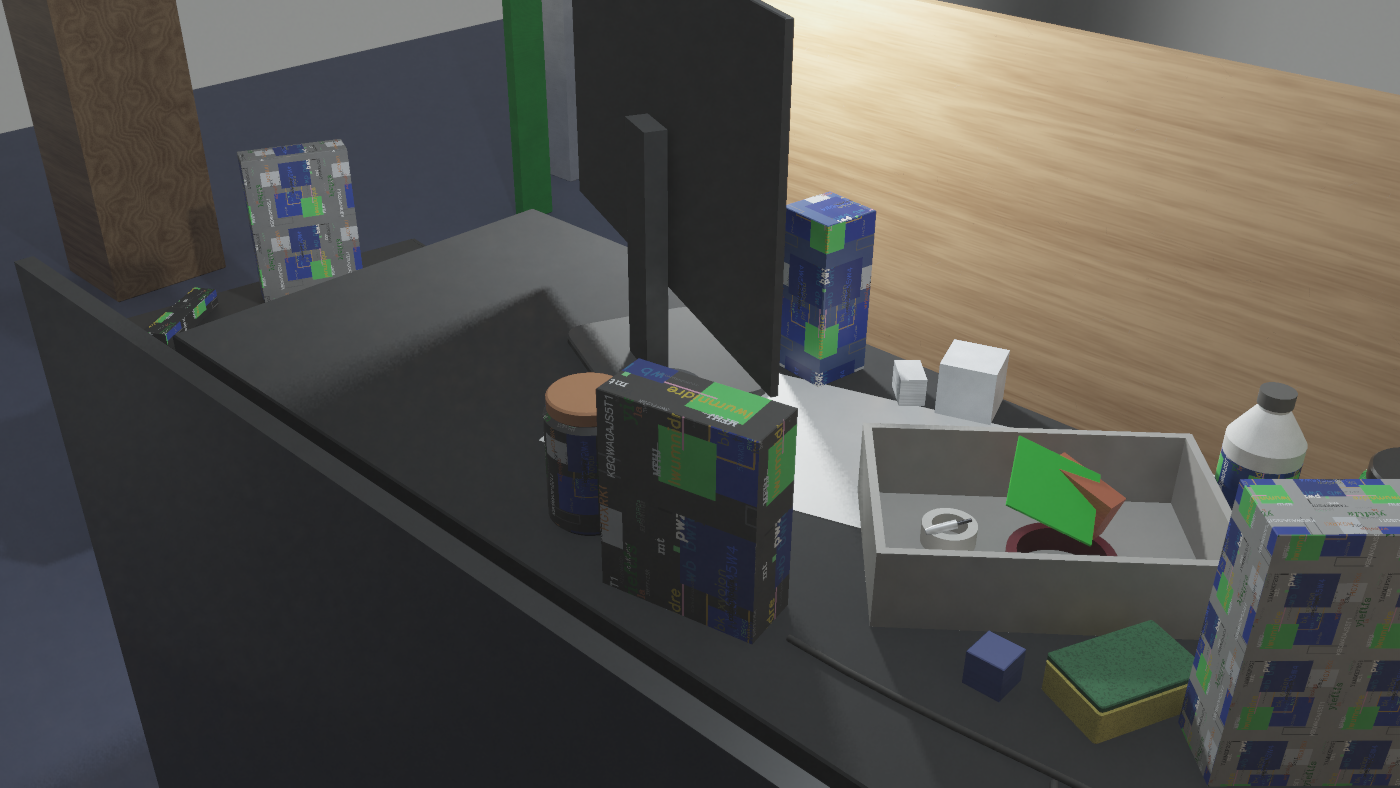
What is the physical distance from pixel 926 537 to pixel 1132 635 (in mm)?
206

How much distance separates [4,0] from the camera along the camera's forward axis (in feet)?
11.04

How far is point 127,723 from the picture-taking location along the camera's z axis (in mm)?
2207

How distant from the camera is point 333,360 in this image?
1.47m

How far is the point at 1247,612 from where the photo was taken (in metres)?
0.87

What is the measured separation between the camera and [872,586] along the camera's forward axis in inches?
42.03

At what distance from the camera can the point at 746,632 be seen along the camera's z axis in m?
1.06

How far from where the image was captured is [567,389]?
1155 millimetres

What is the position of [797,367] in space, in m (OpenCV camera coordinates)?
(0.107, -0.029, 1.439)

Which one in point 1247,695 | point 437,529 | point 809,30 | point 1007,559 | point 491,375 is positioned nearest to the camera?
point 1247,695

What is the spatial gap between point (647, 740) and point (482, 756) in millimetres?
232

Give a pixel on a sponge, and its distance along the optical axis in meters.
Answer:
[1119, 680], 0.972 meters

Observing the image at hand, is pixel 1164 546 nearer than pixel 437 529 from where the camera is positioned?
No

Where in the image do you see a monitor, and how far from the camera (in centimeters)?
(688, 180), 127.9 centimeters

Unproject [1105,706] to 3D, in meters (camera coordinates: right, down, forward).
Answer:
(0.293, 0.226, 0.948)

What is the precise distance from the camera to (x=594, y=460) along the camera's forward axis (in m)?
1.14

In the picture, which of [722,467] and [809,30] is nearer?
[722,467]

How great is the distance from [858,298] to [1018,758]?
588 mm

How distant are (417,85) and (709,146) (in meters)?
4.41
